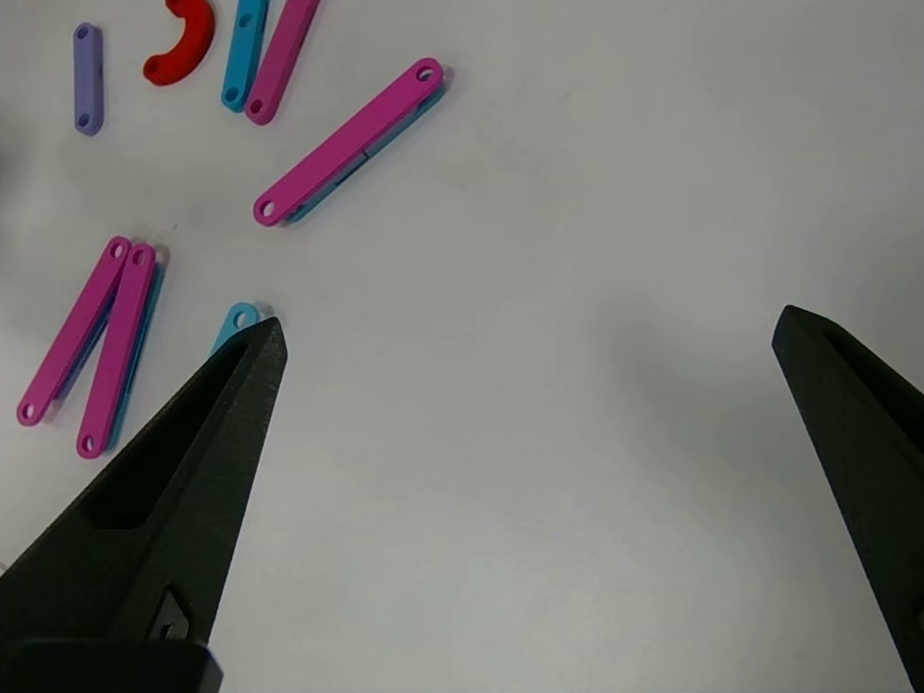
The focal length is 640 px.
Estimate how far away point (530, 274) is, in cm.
30.9
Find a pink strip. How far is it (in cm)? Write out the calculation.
Pixel: (71, 342)
Endpoints: (26, 425), (128, 240)
Size in the image = sqrt((128 - 26)**2 + (425 - 240)**2) = 211 px
True size ~ 12.9 cm
Depth = focal length * true size / size in the image = 640 * 12.9 / 211 = 39.1 cm
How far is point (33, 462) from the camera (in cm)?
39.3
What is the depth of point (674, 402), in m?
0.276
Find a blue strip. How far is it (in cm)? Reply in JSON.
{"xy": [246, 46], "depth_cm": 39.1}
